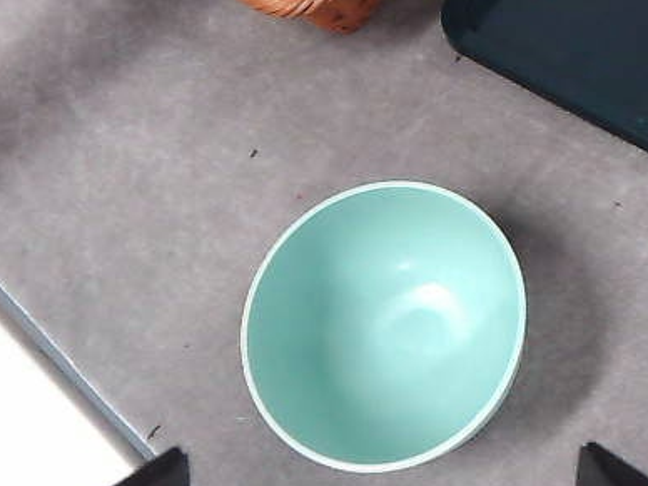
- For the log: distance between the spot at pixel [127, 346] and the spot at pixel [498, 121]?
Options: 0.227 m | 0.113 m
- 0.227 m
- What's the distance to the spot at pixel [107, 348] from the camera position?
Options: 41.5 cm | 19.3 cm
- 41.5 cm
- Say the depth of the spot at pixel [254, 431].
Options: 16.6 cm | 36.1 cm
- 36.1 cm
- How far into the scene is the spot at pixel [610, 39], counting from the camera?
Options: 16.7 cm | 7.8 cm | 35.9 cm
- 35.9 cm
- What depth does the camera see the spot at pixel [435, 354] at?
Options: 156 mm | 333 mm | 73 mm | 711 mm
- 333 mm
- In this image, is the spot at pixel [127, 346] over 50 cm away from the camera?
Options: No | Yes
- No
